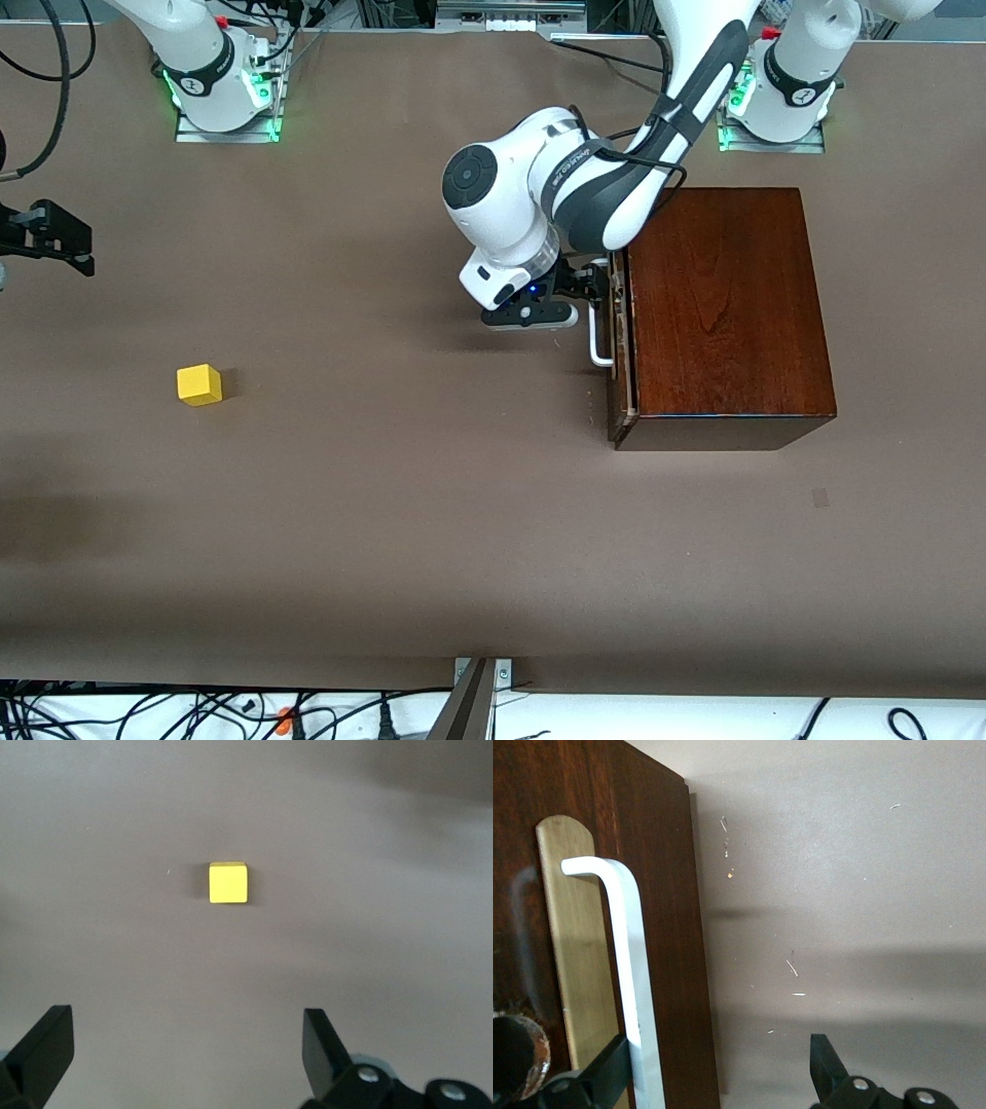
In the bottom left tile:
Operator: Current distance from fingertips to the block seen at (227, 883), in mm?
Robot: 359 millimeters
